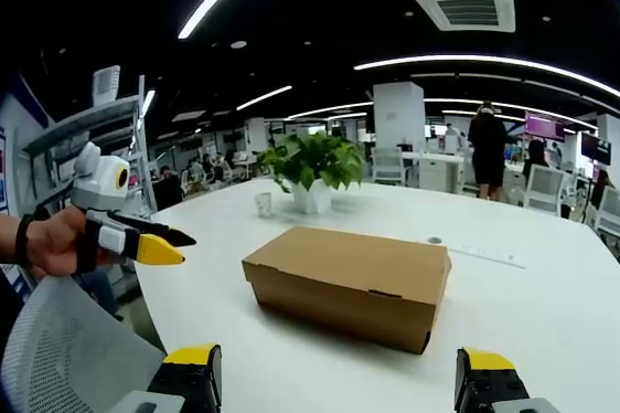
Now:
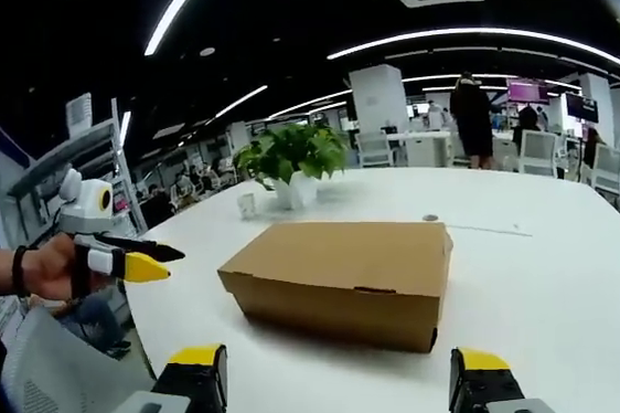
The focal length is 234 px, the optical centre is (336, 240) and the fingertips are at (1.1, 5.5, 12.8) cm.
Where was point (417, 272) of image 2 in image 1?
[417, 284]
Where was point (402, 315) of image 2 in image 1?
[403, 318]
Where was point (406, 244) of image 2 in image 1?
[412, 260]
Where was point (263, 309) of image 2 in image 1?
[278, 300]
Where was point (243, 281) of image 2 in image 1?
[265, 273]
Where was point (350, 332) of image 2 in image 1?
[356, 329]
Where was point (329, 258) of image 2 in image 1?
[345, 263]
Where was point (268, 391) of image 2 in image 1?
[279, 374]
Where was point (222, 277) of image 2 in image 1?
[244, 267]
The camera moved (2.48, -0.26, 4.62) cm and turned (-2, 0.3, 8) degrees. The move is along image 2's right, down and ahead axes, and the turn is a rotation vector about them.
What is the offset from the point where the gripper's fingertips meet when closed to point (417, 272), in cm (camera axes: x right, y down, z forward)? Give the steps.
In image 1: (417, 284)
Lens distortion: small
Without the rotation = (417, 284) rotated by (2, -0.3, -8) degrees = (420, 264)
Disparity in y = 264 − 272 = -8 px, too small to triangulate
Depth by eye ≈ 21.9 cm
Right of the camera ≈ 7.9 cm
Down from the camera ≈ 3.2 cm
Offset = (right, down, depth) − fingertips = (7.9, 3.2, 21.9) − (1.1, 5.5, 12.8) = (6.8, -2.3, 9.1) cm
Would closing now pinch that exact spot? no
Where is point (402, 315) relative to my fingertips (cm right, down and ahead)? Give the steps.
In image 1: (403, 318)
Lens distortion: too large to triangulate
Depth by eye ≈ 21.1 cm
Right of the camera ≈ 6.3 cm
Down from the camera ≈ 7.2 cm
Offset = (right, down, depth) − fingertips = (6.3, 7.2, 21.1) − (1.1, 5.5, 12.8) = (5.2, 1.7, 8.3) cm
Would closing now pinch that exact spot? no
